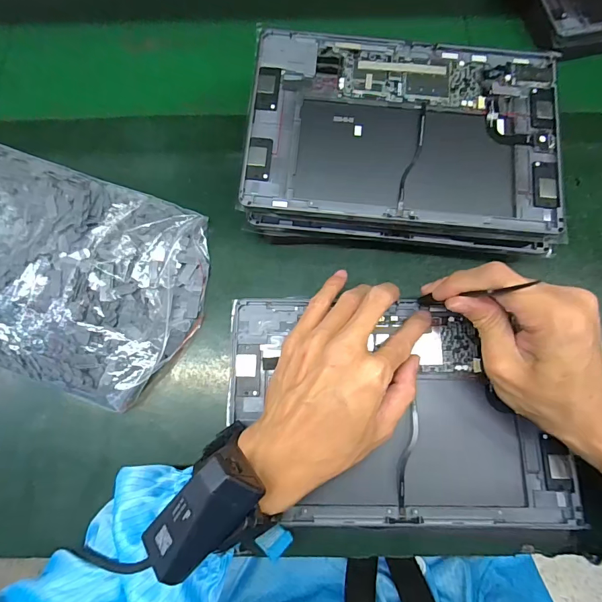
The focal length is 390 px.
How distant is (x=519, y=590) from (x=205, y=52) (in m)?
0.693

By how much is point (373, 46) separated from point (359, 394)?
29.7 centimetres

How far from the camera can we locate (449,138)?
0.329 metres

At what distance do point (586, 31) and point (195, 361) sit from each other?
50.0 centimetres

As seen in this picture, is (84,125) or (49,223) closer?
(49,223)

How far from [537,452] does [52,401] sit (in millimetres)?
388

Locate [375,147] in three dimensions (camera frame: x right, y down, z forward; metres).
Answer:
(0.062, -0.127, 0.327)

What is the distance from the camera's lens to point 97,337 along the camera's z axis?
32.0cm

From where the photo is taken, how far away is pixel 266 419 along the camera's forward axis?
0.263m

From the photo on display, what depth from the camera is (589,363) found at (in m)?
0.236

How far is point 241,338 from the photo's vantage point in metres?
0.316

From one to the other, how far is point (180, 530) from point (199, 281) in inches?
8.03

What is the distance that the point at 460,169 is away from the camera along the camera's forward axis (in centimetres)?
32.2

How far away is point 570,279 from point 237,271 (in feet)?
0.986

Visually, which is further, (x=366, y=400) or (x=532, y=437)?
(x=532, y=437)

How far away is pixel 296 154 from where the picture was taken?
0.323 meters

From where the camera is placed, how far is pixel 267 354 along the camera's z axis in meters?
0.314

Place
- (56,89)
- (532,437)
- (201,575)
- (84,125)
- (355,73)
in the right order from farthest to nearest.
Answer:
(56,89) > (84,125) > (355,73) > (532,437) > (201,575)

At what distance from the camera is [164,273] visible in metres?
0.348

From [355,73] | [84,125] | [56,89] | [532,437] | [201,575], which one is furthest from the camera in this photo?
[56,89]

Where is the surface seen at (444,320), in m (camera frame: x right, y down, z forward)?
(0.117, 0.016, 0.322)

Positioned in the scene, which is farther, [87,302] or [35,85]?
[35,85]

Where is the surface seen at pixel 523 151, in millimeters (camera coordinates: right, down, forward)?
(184, -123, 325)
